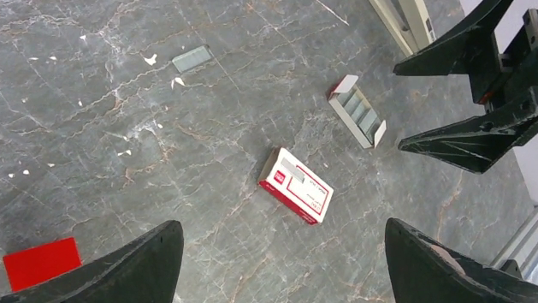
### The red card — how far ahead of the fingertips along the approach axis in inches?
0.2

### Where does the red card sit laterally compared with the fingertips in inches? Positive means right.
-4.9

